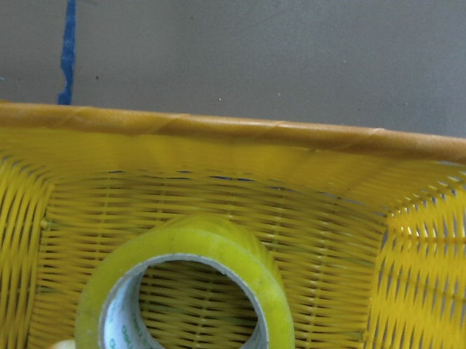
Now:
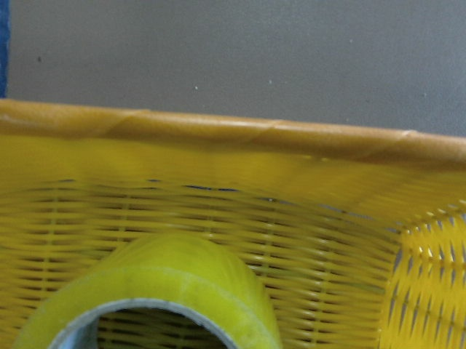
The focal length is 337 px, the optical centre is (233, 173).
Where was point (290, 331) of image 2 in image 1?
[296, 296]
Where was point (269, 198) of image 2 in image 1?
[278, 187]
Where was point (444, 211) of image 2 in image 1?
[418, 196]
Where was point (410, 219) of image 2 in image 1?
[393, 203]
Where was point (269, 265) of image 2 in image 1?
[278, 242]
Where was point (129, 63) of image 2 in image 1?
[167, 80]
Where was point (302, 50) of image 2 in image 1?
[305, 69]
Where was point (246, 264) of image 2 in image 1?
[260, 240]
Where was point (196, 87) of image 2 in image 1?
[220, 99]
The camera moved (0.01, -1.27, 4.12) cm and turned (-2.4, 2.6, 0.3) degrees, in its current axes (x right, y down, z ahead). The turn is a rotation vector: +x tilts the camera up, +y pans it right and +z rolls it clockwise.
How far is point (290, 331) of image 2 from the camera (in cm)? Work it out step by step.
Match in image 1: (296, 296)
Lens distortion: small
Corrected for the turn = (296, 296) rotated by (2.4, -2.6, -0.3) degrees = (280, 279)
Parallax in y = 279 - 331 = -52 px
Pixels from centre = 279 - 173 = 106 px
Depth = (focal length * move down - pixels from centre * move ahead) / parallax = (337 * (-1.27) - 106 * 4.12) / (-52) = (-427.99 - 436.72) / (-52) = -864.71 / (-52) = 16.6 cm
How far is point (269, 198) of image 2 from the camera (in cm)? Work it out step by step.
Match in image 1: (278, 187)
Lens distortion: small
Corrected for the turn = (278, 187) rotated by (2.4, -2.6, -0.3) degrees = (263, 173)
Parallax in y = 173 - 198 = -25 px
Pixels from centre = 173 - 173 = 0 px
Depth = (focal length * move down - pixels from centre * move ahead) / parallax = (337 * (-1.27) - 0 * 4.12) / (-25) = (-427.99 - 0) / (-25) = -427.99 / (-25) = 17.1 cm
